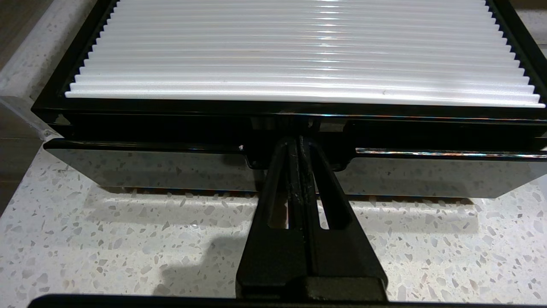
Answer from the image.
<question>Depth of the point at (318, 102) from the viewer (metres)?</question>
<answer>That's 0.109 metres.</answer>
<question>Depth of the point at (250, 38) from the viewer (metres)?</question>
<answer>That's 0.126 metres.</answer>
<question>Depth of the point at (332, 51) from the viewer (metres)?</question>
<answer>That's 0.122 metres.</answer>
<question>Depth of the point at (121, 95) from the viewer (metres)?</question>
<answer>That's 0.112 metres.</answer>
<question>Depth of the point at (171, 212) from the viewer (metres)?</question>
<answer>That's 0.157 metres.</answer>
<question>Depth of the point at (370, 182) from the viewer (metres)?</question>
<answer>That's 0.139 metres.</answer>
